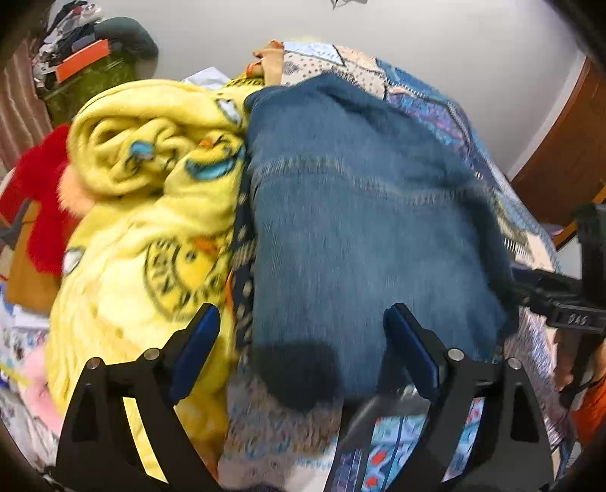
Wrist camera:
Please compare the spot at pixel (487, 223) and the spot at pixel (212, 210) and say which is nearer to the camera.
the spot at pixel (487, 223)

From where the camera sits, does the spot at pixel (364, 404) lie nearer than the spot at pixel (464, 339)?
no

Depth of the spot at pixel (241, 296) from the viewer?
approximately 0.176 m

